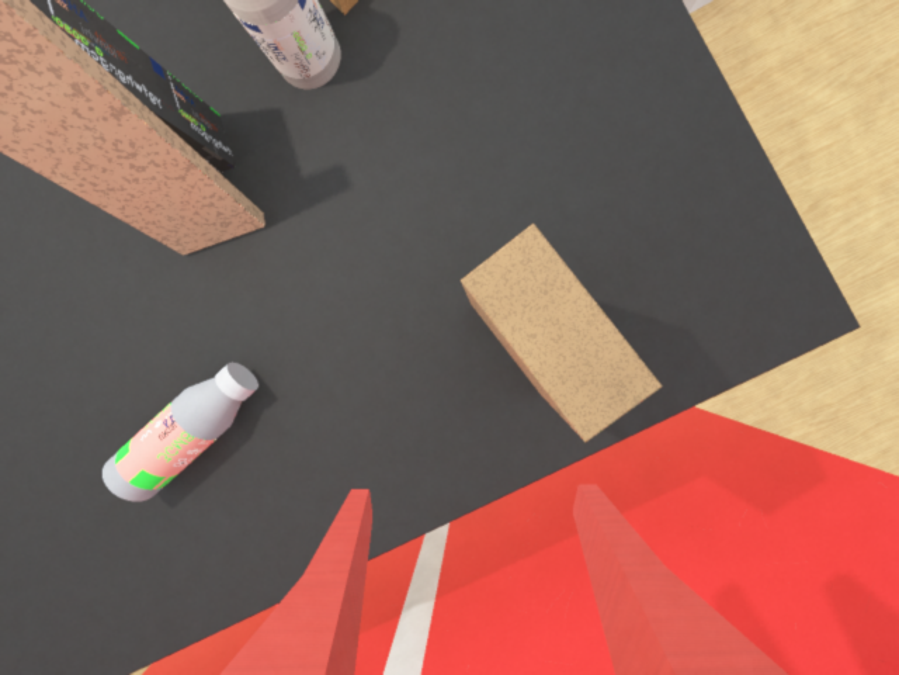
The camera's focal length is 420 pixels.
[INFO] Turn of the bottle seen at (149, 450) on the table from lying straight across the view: 41°
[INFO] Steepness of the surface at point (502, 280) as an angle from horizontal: 0°
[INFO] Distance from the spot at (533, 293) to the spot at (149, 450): 321 millimeters
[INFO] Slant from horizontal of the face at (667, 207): 0°
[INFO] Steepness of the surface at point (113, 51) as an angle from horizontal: 90°
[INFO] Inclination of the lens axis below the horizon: 85°
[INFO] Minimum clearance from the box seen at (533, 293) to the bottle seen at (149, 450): 189 millimeters
